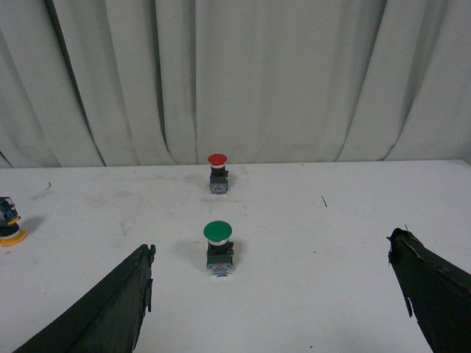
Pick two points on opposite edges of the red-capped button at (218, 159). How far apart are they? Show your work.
True size ≈ 3.8 cm
Edge pixels: (207, 159), (227, 159)
Size in the image = 227 - 207 = 20 px
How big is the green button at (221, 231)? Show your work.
True size ≈ 3.7 cm
Edge pixels: (204, 231), (231, 231)
Size in the image = 231 - 204 = 27 px
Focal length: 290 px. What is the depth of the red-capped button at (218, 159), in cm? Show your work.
Depth = focal length * true size / size in the image = 290 * 3.8 / 20 = 55.1 cm
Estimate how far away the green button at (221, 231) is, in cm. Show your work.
Depth = focal length * true size / size in the image = 290 * 3.7 / 27 = 39.7 cm
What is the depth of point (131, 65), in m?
0.56
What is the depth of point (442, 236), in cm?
48.4
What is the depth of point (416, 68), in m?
0.58
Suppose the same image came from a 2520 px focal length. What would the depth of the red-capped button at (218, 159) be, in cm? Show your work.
Depth = focal length * true size / size in the image = 2520 * 3.8 / 20 = 478.8 cm
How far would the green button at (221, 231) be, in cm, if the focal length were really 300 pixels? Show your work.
Depth = focal length * true size / size in the image = 300 * 3.7 / 27 = 41.1 cm
